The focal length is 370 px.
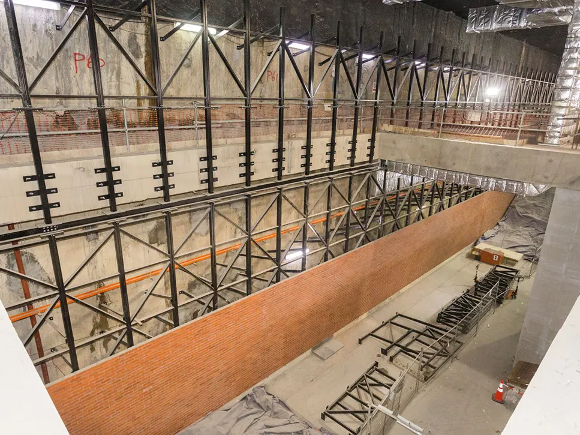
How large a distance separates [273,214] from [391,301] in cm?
626

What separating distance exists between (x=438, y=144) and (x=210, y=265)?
672 centimetres

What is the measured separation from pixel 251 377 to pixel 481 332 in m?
7.49

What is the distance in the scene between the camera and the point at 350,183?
1040 centimetres

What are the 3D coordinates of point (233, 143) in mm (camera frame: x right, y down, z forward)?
(-1259, -1645, 8213)

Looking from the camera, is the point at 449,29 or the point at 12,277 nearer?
the point at 12,277

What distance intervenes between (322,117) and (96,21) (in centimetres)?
630

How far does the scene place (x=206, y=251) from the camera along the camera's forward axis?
8.33m

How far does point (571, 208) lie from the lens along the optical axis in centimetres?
785

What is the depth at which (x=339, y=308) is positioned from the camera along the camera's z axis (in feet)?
36.2

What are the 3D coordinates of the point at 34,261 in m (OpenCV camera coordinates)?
(-4.26, 0.73, 6.21)

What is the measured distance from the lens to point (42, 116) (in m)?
5.94

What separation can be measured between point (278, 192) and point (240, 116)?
1.94 metres

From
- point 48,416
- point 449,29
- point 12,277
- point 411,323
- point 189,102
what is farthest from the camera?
point 449,29

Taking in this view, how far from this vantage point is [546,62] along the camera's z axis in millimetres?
25136

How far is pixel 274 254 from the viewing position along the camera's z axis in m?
10.1

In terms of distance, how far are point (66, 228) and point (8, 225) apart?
2.77 ft

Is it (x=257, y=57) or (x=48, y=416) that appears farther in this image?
(x=257, y=57)

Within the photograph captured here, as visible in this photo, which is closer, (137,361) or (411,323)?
(137,361)

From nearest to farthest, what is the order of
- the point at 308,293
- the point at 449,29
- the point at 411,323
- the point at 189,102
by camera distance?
the point at 189,102
the point at 308,293
the point at 411,323
the point at 449,29

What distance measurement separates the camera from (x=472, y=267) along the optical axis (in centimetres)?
1611

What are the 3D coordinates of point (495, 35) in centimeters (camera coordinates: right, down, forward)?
(1032, -914, 1850)

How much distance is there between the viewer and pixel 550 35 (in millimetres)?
19476
